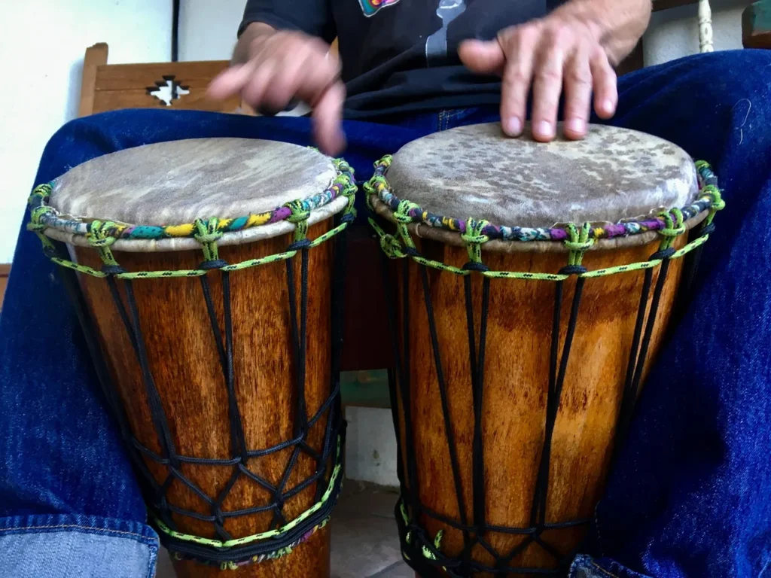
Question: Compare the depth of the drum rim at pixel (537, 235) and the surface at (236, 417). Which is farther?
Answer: the surface at (236, 417)

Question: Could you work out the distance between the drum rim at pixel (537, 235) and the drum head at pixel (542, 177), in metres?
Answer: about 0.065 m

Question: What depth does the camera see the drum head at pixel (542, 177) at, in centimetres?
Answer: about 63.3 cm

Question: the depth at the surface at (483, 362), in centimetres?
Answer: about 65.2 cm

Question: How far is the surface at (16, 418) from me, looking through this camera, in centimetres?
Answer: about 72.1 cm

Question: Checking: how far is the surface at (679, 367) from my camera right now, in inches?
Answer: about 25.7 in

